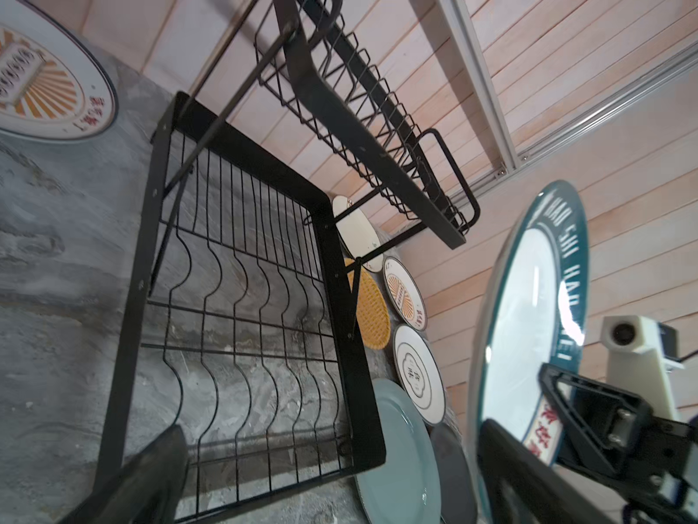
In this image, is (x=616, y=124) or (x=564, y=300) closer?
(x=564, y=300)

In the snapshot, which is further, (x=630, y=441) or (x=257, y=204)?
(x=257, y=204)

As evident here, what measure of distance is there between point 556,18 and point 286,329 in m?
0.697

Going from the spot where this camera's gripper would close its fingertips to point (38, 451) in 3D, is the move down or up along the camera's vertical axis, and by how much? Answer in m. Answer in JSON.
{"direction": "down", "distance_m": 0.064}

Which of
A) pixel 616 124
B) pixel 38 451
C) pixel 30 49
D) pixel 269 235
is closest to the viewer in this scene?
pixel 38 451

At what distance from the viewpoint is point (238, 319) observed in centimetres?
34.7

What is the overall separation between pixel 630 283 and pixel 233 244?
32.23 inches

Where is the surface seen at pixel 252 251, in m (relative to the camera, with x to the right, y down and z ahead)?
(-0.142, -0.014, 0.420)

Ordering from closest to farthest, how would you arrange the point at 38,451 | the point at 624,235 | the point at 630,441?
1. the point at 38,451
2. the point at 630,441
3. the point at 624,235

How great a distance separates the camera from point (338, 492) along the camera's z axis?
356mm

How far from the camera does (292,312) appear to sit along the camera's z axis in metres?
0.431

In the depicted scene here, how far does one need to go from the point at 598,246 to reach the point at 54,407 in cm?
95.5

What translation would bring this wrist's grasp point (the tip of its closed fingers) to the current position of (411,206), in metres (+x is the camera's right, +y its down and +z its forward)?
(0.062, -0.101, 0.183)

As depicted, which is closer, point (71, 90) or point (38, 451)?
point (38, 451)

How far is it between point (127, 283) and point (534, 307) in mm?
355

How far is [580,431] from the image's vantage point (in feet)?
0.777

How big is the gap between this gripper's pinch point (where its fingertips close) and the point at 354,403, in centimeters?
36.0

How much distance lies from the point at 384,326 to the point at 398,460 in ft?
0.733

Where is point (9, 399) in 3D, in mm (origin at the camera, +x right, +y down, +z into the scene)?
(-228, 86, 180)

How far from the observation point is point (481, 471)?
0.093 meters

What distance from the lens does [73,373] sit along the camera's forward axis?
0.210m

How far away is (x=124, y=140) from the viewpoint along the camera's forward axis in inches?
13.25

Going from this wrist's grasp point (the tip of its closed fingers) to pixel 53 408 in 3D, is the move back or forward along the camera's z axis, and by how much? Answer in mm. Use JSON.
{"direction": "forward", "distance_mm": 101}

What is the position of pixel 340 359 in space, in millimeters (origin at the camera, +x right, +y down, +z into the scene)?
(-16, 143, 457)

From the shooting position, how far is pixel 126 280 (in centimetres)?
27.0

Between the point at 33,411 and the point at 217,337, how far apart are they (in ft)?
0.493

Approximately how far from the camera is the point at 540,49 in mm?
611
